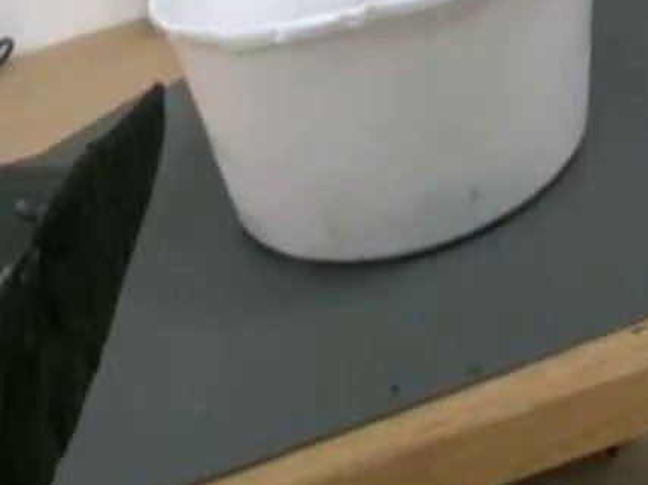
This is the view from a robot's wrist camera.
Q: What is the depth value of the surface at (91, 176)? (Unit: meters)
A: 0.107
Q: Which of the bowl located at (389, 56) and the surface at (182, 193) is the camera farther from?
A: surface at (182, 193)
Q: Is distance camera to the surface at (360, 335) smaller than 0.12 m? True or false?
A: False.
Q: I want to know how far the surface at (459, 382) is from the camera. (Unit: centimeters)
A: 26.3
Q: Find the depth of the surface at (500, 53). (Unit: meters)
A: 0.286
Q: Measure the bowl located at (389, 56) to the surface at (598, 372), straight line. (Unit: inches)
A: 4.5
